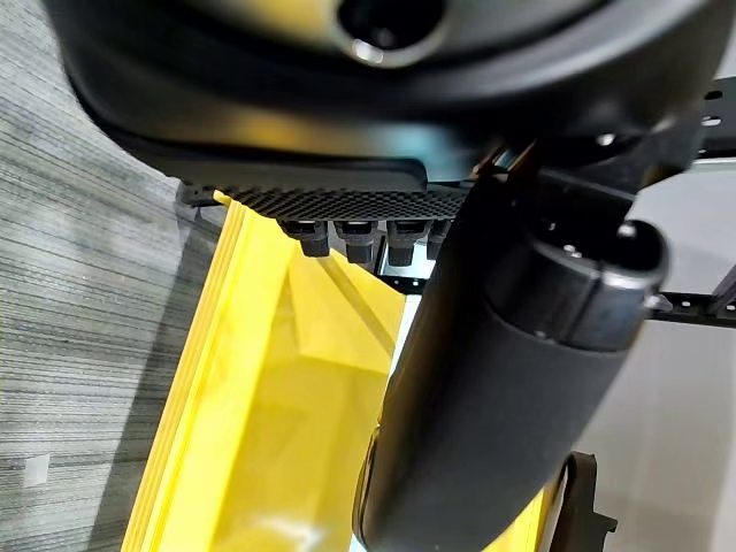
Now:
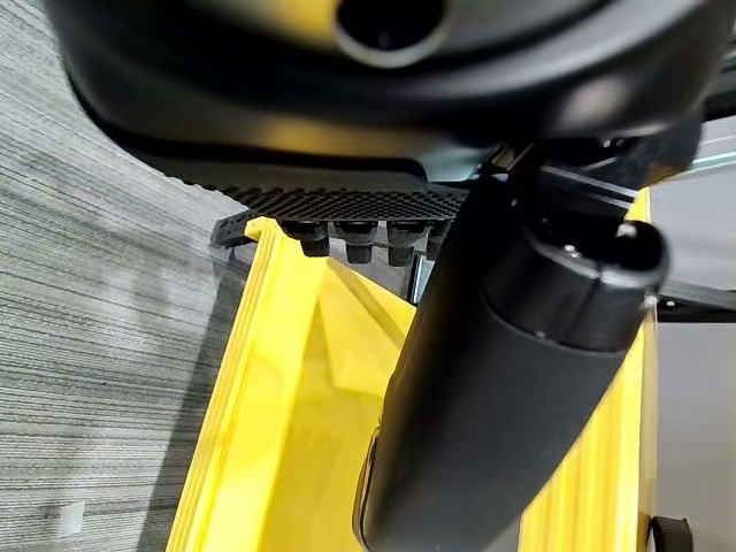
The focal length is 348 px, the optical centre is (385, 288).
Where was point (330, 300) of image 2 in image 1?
[299, 272]
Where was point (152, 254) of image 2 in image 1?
[114, 210]
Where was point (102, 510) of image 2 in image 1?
[68, 462]
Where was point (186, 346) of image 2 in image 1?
[151, 307]
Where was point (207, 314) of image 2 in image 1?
[172, 275]
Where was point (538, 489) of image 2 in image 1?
on the gripper
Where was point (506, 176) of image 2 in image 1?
on the gripper
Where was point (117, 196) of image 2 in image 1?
[75, 144]
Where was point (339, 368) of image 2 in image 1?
[307, 337]
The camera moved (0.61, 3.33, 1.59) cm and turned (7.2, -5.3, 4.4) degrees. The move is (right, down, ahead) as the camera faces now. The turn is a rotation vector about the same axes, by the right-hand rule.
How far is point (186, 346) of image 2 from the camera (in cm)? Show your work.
In image 1: (151, 307)
Lens distortion: small
Without the rotation = (151, 307) rotated by (-7.2, 5.3, -4.4) degrees = (195, 365)
Disparity in y = 365 - 346 = 19 px
Pixels from centre = 365 - 288 = 77 px
Depth = (focal length · move down - pixels from centre · move ahead) / disparity = (348 · 3.33 - 77 · 1.59) / 19 = (1158.84 - 122.43) / 19 = 1036.41 / 19 = 54.5 cm
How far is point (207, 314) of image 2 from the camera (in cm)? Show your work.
In image 1: (172, 275)
Lens distortion: small
Without the rotation = (172, 275) rotated by (-7.2, 5.3, -4.4) degrees = (214, 333)
Disparity in y = 333 - 314 = 19 px
Pixels from centre = 333 - 288 = 45 px
Depth = (focal length · move down - pixels from centre · move ahead) / disparity = (348 · 3.33 - 45 · 1.59) / 19 = (1158.84 - 71.55) / 19 = 1087.29 / 19 = 57.2 cm
